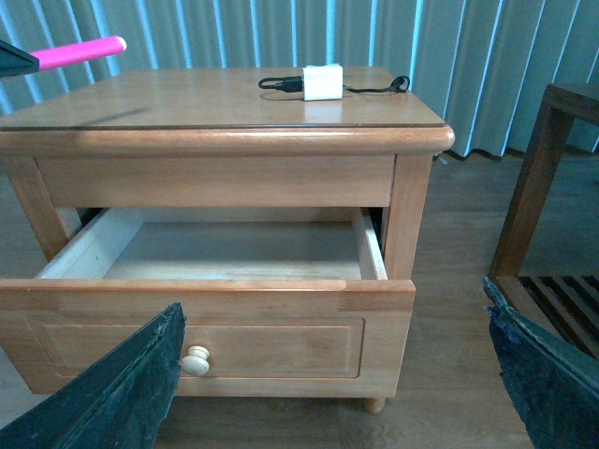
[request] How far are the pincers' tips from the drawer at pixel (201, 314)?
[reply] 24.2 cm
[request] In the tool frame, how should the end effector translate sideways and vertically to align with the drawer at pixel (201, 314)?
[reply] left: 9.3 cm / down: 15.3 cm
